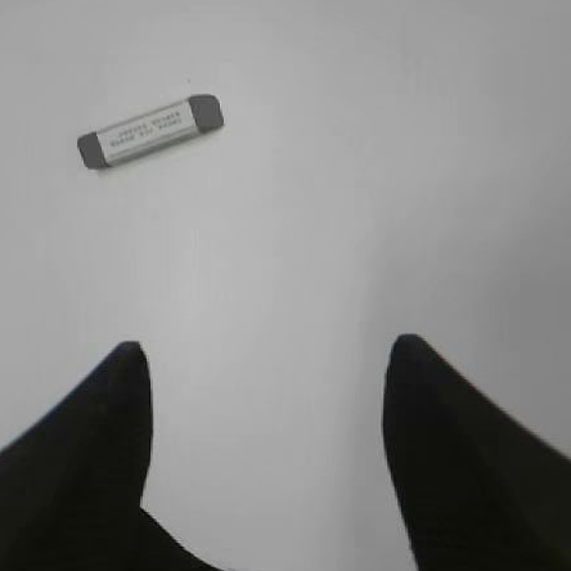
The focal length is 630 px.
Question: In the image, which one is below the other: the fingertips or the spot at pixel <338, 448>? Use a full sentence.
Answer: In the image, the spot at pixel <338, 448> is below the fingertips.

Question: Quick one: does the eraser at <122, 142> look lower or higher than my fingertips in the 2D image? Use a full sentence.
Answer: In the 2D image, the eraser at <122, 142> appears higher than the fingertips.

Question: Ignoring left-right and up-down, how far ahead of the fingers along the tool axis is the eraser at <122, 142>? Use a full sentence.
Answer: Along the gripper's pointing direction, the eraser at <122, 142> lies ahead of the fingertips by 17.1 centimetres.

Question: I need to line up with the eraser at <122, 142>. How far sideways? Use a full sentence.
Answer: The off-center distance of the eraser at <122, 142> from the gripper centerline is 6.0 centimetres left.

